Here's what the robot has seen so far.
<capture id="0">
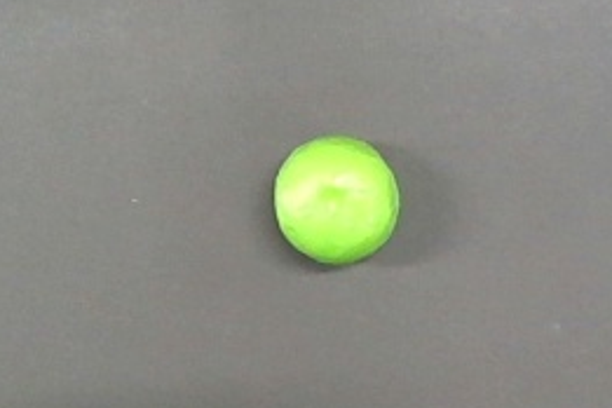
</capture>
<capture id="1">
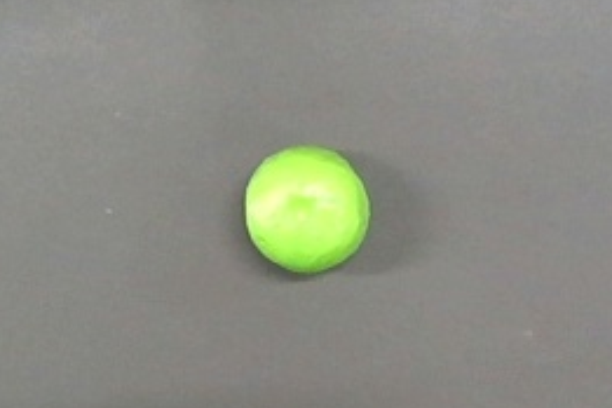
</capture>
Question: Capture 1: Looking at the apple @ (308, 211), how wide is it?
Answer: 7.5 cm.

